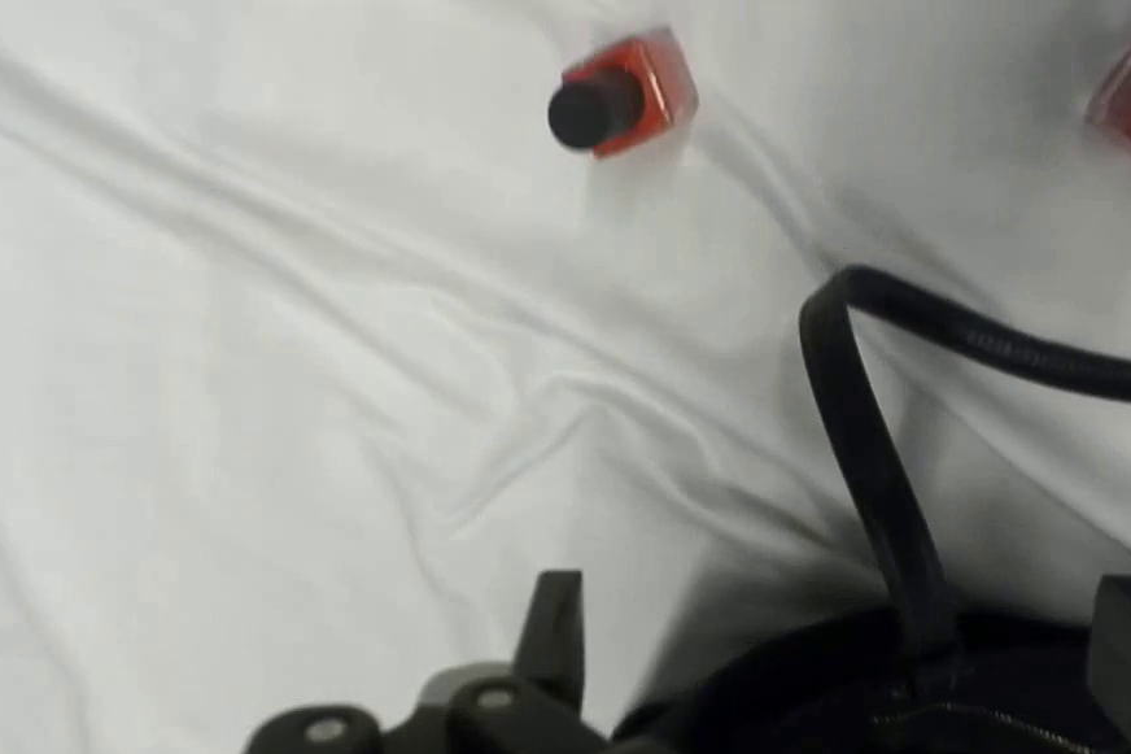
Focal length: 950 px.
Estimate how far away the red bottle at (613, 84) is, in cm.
27.6
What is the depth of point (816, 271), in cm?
33.1
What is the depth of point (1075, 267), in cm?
31.7
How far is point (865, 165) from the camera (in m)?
0.32
